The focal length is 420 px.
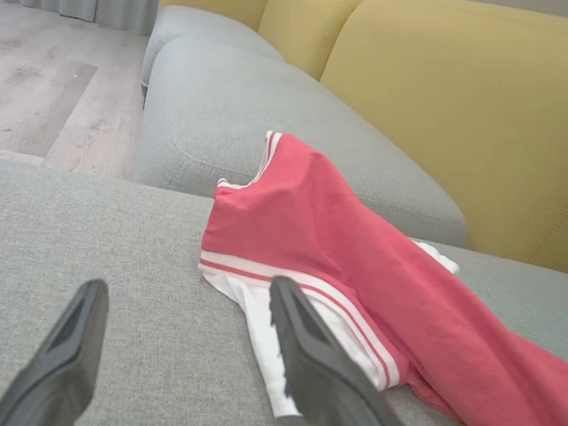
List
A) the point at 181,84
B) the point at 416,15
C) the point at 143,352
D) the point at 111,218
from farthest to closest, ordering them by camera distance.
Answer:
1. the point at 416,15
2. the point at 181,84
3. the point at 111,218
4. the point at 143,352

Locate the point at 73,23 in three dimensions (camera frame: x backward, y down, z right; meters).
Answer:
(-2.928, -1.412, -1.525)

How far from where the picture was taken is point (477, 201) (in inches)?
33.94

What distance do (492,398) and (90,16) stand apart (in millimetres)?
3788

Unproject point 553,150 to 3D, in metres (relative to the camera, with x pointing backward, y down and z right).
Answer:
(-0.763, -0.094, 0.415)

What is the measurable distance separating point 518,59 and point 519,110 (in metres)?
0.11

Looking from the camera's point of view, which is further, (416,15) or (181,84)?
(416,15)

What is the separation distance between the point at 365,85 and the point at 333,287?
1.18 metres

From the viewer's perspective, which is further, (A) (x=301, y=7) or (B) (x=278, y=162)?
(A) (x=301, y=7)

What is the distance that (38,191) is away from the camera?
0.32m

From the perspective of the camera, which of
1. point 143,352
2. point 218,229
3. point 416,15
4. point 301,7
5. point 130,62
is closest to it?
point 143,352

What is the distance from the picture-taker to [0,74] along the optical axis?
1564 mm

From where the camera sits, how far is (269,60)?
150.5 cm

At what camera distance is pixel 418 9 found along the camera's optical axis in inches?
49.35

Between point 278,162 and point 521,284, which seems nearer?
point 278,162

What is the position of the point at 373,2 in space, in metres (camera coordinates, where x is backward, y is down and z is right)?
(-1.493, -0.671, 0.275)

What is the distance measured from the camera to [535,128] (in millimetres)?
806

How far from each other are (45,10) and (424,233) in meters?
3.51

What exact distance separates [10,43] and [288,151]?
2.36m

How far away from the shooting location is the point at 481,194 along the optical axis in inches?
33.74

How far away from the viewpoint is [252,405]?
0.21 metres

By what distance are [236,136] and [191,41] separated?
885 millimetres

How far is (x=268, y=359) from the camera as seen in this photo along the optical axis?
9.20 inches
